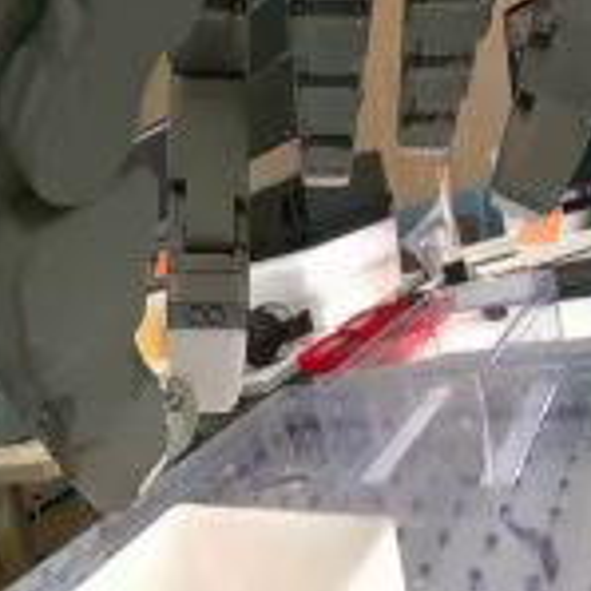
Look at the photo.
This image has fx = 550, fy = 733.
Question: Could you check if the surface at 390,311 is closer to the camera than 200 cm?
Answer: yep

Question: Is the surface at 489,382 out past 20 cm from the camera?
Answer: yep

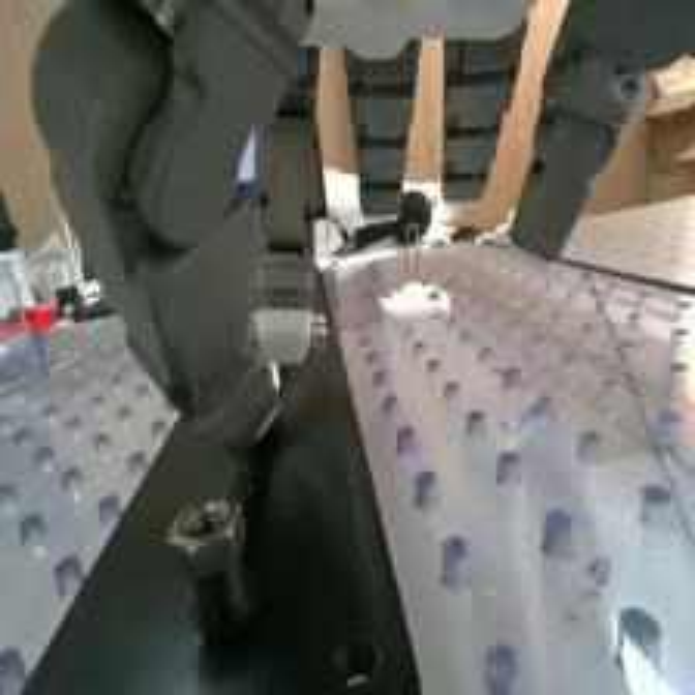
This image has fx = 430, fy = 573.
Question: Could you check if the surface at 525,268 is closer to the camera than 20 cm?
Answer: nope

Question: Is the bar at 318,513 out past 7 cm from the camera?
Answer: yep

